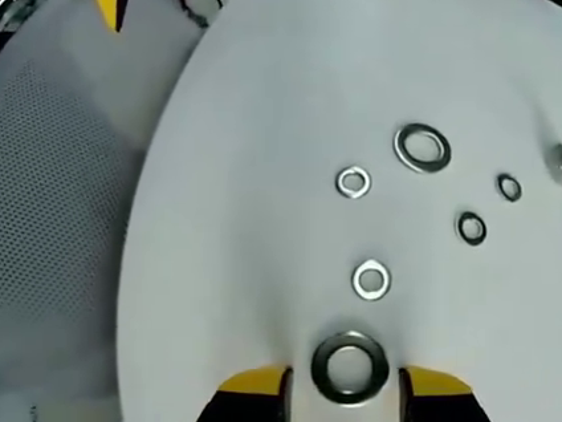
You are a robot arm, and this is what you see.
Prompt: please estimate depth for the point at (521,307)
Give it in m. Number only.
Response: 0.099

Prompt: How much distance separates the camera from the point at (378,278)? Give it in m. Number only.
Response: 0.122

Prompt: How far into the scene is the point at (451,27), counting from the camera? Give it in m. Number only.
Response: 0.194

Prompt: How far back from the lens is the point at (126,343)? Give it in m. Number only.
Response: 0.136

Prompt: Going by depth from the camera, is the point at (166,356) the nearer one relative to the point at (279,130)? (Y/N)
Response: Y.

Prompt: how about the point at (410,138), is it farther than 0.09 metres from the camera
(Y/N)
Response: Y.

